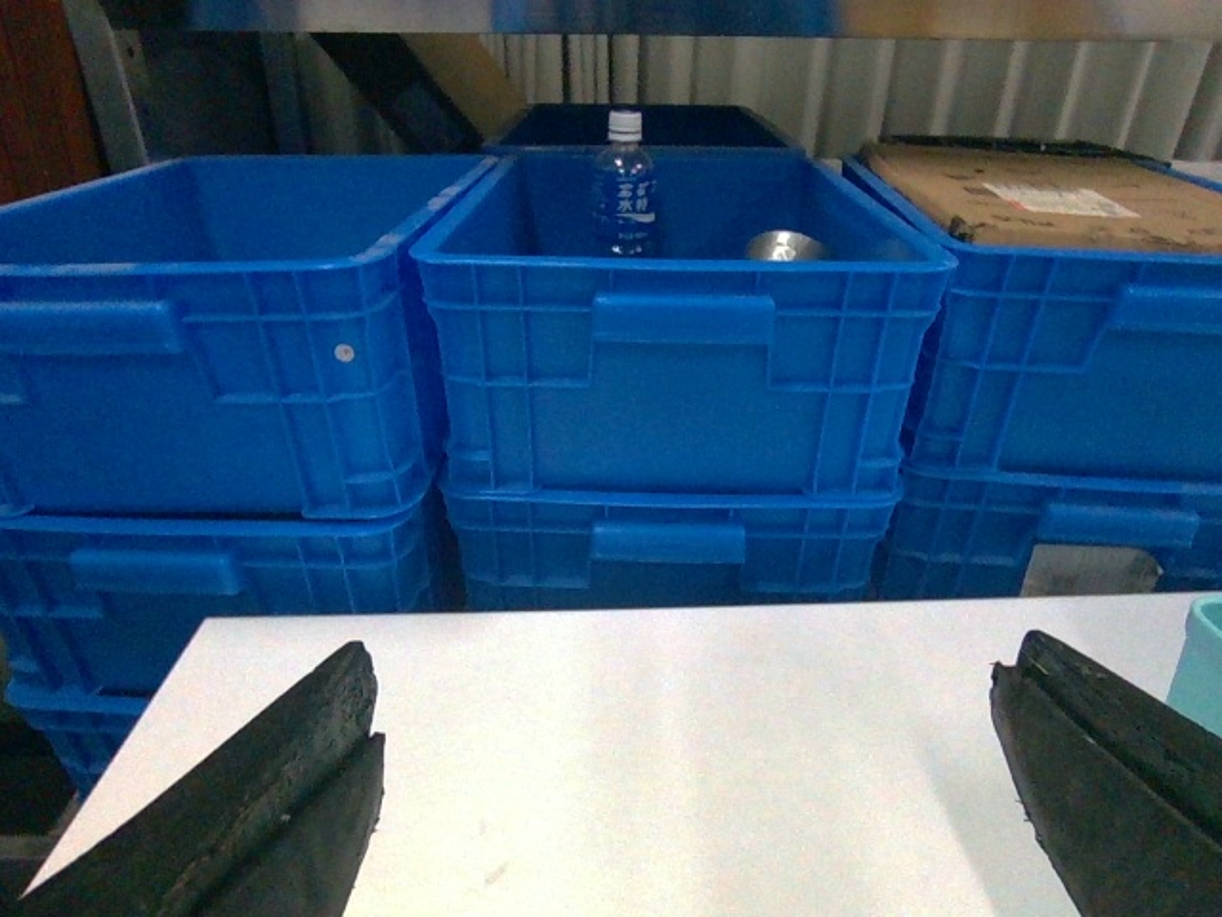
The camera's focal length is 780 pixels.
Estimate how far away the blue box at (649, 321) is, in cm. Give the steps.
Real size ≈ 29.0 cm
Opposite edges: (435, 320), (928, 324)
Size in the image = √((928 - 435)² + (324 - 320)²) = 493 px
Depth = focal length · real size / size in the image = 780 · 29.0 / 493 = 45.9 cm
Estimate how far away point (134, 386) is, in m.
0.431
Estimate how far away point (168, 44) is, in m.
0.840
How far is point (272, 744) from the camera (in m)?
0.078
